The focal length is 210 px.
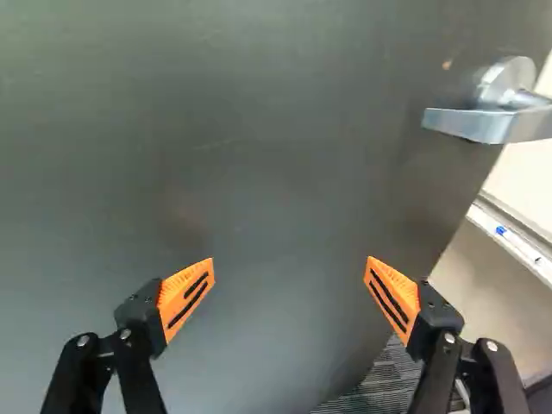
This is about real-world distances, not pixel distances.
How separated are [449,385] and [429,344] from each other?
0.083 feet

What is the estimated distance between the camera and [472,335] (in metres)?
0.75

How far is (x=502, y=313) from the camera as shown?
2.130 ft

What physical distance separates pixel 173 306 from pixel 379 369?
1.03 m

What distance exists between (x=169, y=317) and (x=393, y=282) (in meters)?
0.15

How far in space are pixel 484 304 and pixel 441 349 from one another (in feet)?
2.98

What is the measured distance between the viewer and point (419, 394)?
0.08 meters

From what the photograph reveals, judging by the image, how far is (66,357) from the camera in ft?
0.30

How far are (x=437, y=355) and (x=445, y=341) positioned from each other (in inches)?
0.44

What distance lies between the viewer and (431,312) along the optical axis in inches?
4.39

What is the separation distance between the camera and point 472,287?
746 mm

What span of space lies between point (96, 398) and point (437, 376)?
15.5 cm

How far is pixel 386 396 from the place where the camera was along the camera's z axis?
2.532 ft

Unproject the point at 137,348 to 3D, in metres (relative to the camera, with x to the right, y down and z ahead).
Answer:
(-0.070, 0.064, 0.098)

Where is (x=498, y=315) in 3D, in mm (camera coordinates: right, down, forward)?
(709, 328, 658)

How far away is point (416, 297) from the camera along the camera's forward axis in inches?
5.02

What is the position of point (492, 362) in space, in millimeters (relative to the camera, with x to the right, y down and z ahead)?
(95, 67, 90)

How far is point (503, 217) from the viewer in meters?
0.55
